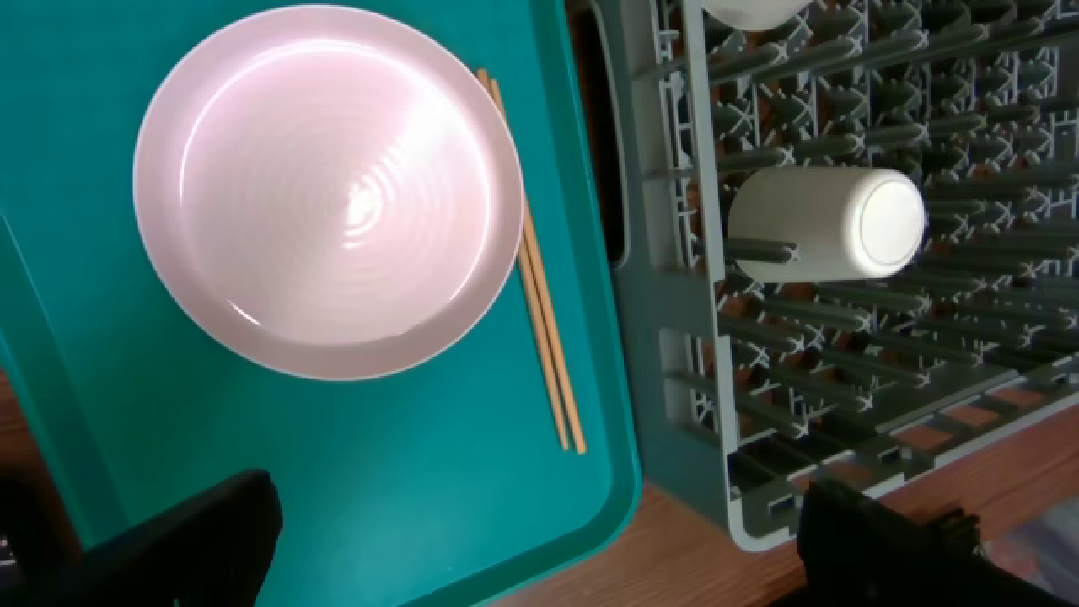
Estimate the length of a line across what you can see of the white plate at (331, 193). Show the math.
Real size ≈ 18.6 cm
Edges: (134, 193), (521, 193)
Size in the image = 521 - 134 = 387 px
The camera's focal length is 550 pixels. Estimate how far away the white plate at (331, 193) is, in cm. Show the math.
Distance from the camera = focal length * real size / size in the image = 550 * 18.6 / 387 = 26.4 cm
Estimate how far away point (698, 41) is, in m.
0.246
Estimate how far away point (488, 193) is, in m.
0.315
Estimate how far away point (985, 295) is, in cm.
47.6
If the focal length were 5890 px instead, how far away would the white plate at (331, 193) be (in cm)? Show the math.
Distance from the camera = focal length * real size / size in the image = 5890 * 18.6 / 387 = 283.1 cm
